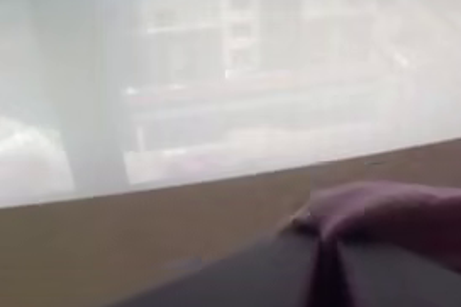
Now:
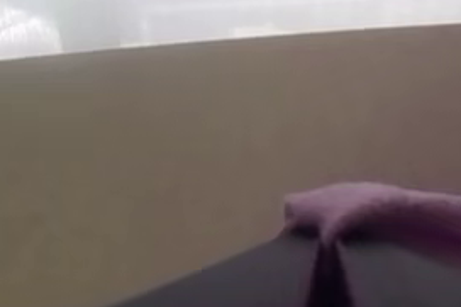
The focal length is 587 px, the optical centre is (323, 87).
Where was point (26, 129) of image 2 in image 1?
[59, 267]
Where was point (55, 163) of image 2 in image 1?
[87, 296]
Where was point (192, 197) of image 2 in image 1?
out of view
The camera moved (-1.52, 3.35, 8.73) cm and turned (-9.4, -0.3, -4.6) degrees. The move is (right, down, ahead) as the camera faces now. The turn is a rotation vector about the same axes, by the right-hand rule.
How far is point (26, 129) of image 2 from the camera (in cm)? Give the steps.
Same point in image 1: (59, 267)
Lens distortion: too large to triangulate
Depth by eye ≈ 45.5 cm
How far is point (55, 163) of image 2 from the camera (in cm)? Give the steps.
Same point in image 1: (87, 296)
Lens distortion: too large to triangulate
Depth by eye ≈ 43.4 cm
